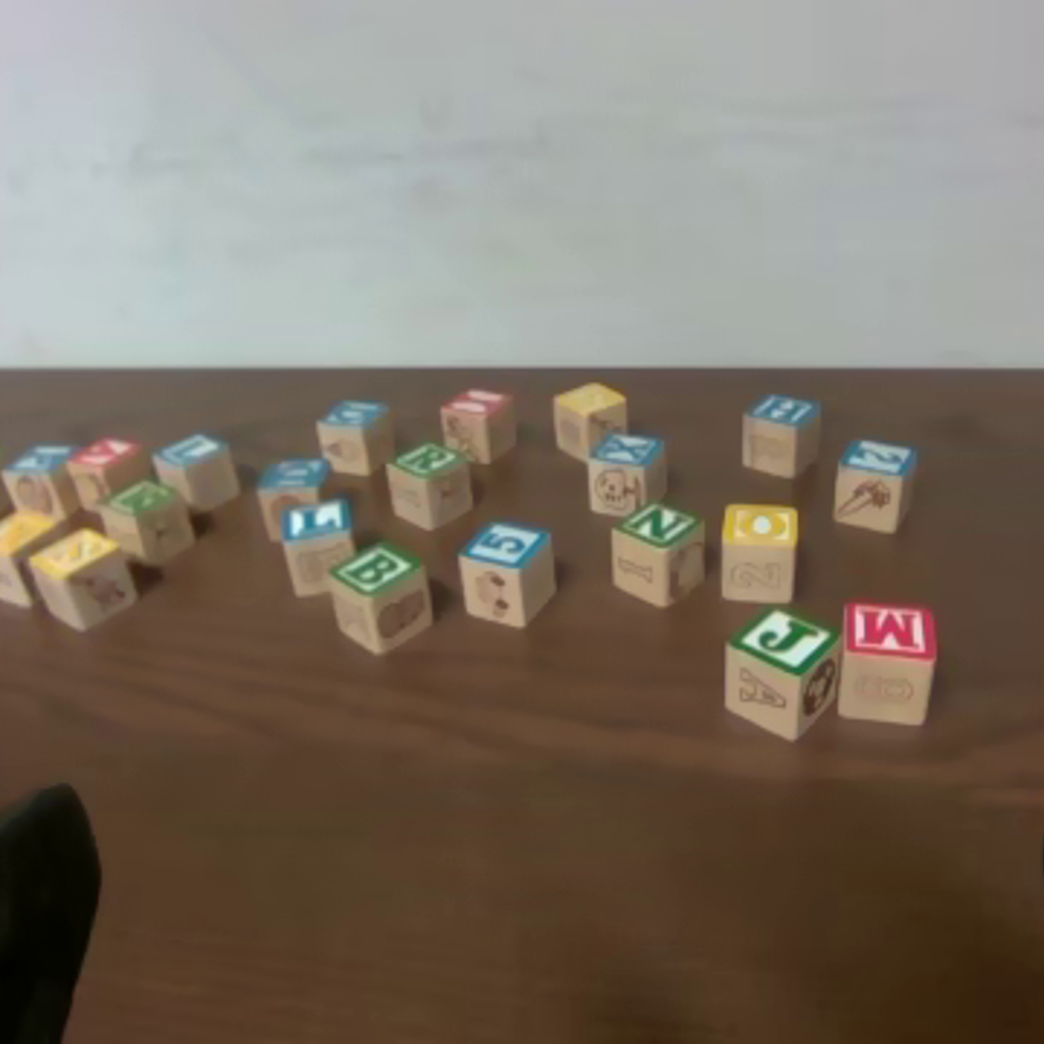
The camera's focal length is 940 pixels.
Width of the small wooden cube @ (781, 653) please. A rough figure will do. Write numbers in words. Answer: Four centimetres
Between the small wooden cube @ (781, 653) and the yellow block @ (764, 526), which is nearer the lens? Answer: The small wooden cube
